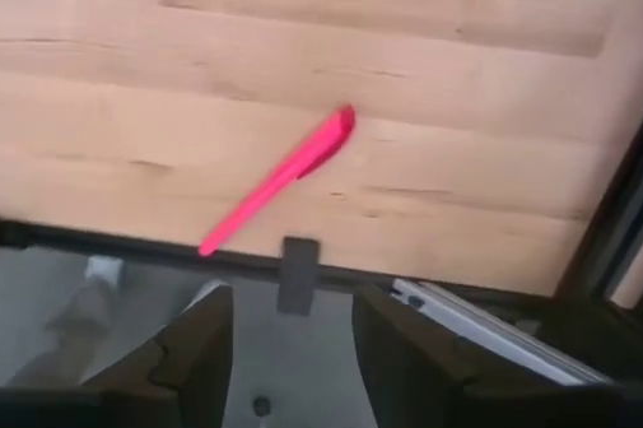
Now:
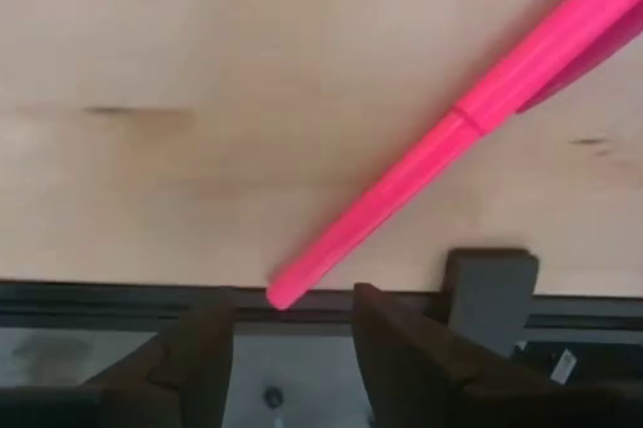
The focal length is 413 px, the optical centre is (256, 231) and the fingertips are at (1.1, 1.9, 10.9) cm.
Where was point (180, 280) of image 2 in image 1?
[158, 238]
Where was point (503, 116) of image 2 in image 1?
[293, 179]
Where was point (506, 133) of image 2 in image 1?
[301, 185]
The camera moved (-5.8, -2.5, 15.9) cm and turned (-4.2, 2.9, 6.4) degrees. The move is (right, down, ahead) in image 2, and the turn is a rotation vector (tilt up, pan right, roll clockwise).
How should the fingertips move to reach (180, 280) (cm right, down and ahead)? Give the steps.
Same point in image 1: (158, 238)
Lens distortion: small
Corrected for the turn = (158, 238) rotated by (4.2, -2.9, -6.4) degrees = (135, 220)
Disparity in y = 220 - 280 = -60 px
Pixels from centre = 220 - 231 = -11 px
Depth = (focal length × move down - pixels from centre × move ahead) / disparity = (413 × (-2.5) - (-11) × 15.9) / (-60) = (-1032.5 - (-174.9)) / (-60) = -857.6 / (-60) = 14.3 cm
Right of the camera = (x - centre x) × depth / focal length = (180 - 256) × 14.3 / 413 = -2.6 cm
Down from the camera = (y - centre y) × depth / focal length = (280 - 231) × 14.3 / 413 = 1.7 cm
Offset = (right, down, depth) - fingertips = (-2.6, 1.7, 14.3) - (1.1, 1.9, 10.9) = (-3.7, -0.2, 3.4) cm
Is that point where the fingertips would close? no
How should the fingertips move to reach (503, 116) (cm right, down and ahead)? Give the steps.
Same point in image 1: (293, 179)
Lens distortion: small
Corrected for the turn = (293, 179) rotated by (4.2, -2.9, -6.4) degrees = (265, 145)
Disparity in x = 265 - 503 = -238 px
Pixels from centre = 265 - 256 = 9 px
Depth = (focal length × move right - pixels from centre × move ahead) / disparity = (413 × (-5.8) - 9 × 15.9) / (-238) = (-2395.4 - 143.1) / (-238) = -2538.5 / (-238) = 10.7 cm
Right of the camera = (x - centre x) × depth / focal length = (503 - 256) × 10.7 / 413 = 6.4 cm
Down from the camera = (y - centre y) × depth / focal length = (116 - 231) × 10.7 / 413 = -3.0 cm
Offset = (right, down, depth) - fingertips = (6.4, -3.0, 10.7) - (1.1, 1.9, 10.9) = (5.3, -4.9, -0.2) cm
Is that point where the fingertips would close? no
